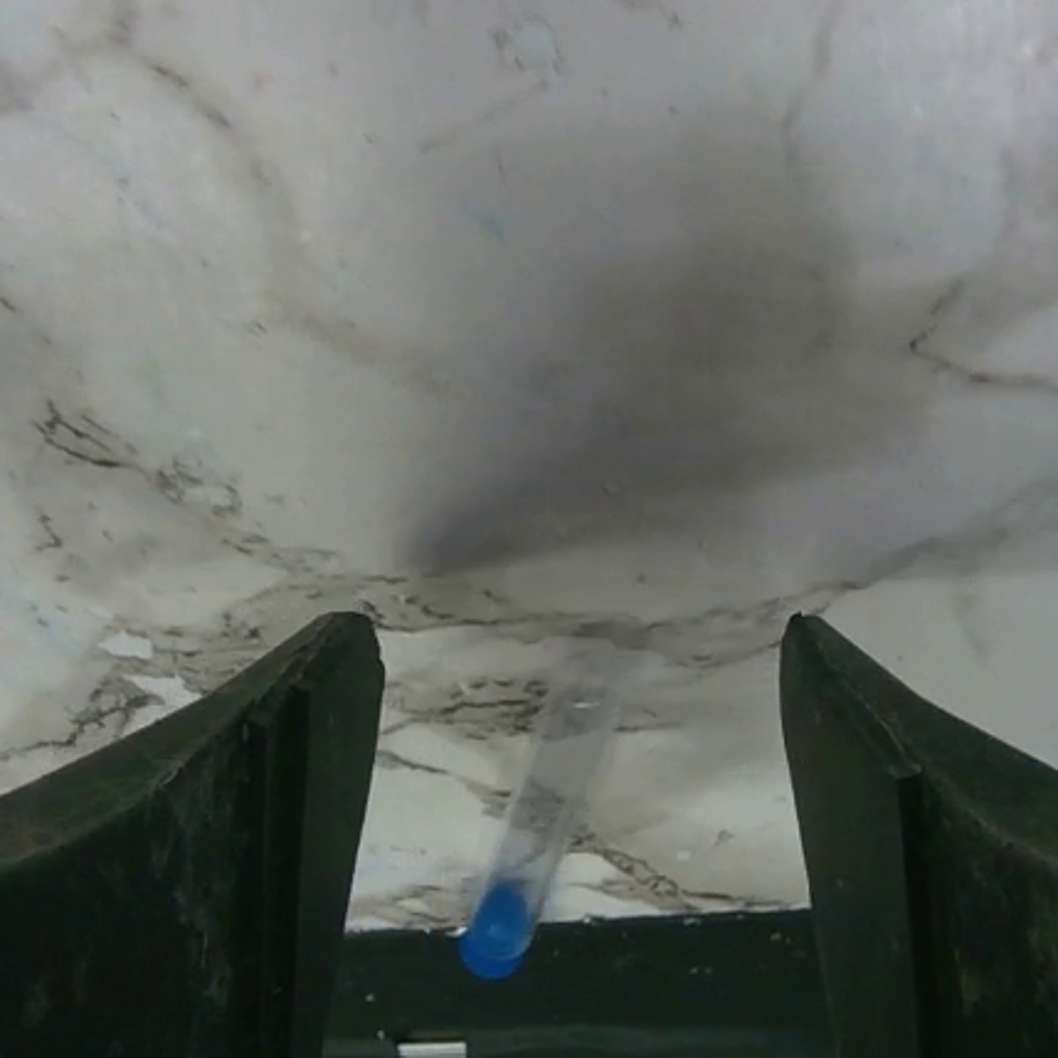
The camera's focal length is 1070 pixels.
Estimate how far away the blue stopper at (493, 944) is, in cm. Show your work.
True span ≈ 1.9 cm
Endpoints: (476, 976), (522, 891)
Span in the image = √((522 − 476)² + (976 − 891)²) = 97 px
Depth = focal length × true span / span in the image = 1070 × 1.9 / 97 = 21.0 cm
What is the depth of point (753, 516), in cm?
15.4
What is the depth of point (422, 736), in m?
0.186
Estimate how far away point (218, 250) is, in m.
0.134
